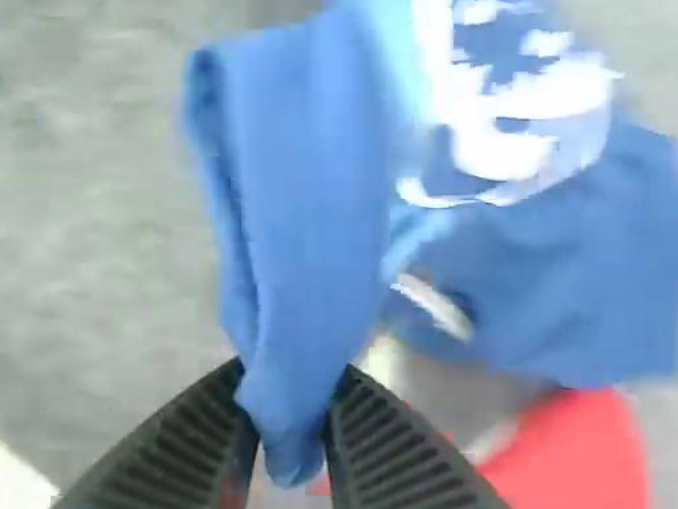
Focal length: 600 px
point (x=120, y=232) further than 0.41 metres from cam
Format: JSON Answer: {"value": false}
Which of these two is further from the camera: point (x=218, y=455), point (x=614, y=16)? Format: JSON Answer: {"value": "point (x=614, y=16)"}
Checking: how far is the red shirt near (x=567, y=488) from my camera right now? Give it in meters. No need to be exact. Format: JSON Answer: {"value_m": 0.29}
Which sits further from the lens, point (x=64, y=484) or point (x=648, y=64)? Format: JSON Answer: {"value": "point (x=648, y=64)"}
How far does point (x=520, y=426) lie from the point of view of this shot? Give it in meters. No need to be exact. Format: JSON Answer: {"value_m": 0.33}
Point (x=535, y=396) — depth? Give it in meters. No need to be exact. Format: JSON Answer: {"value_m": 0.33}
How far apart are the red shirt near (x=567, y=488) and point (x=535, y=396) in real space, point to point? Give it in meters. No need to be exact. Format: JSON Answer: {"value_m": 0.05}
